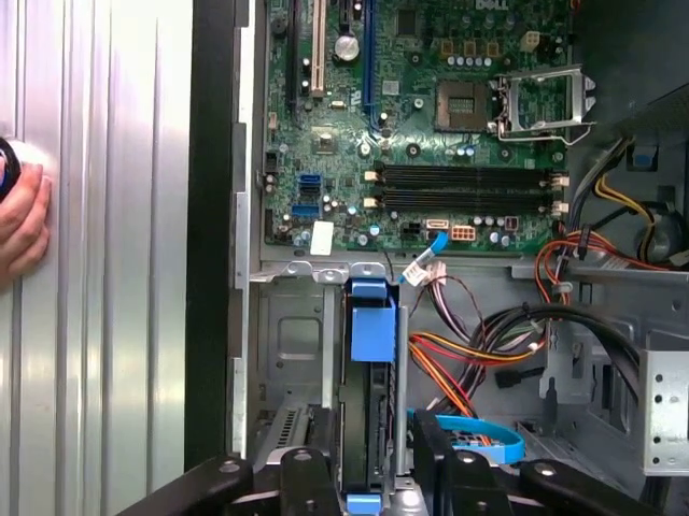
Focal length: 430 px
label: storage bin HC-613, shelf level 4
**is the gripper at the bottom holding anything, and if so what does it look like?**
can't tell for sure, its jaws are around a black part with blue tabs

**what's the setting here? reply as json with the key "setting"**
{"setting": "inside an open desktop computer case"}

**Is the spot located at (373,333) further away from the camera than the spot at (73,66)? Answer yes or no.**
no

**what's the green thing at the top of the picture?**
a computer motherboard

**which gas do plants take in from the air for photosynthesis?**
carbon dioxide

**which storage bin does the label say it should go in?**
HC-613

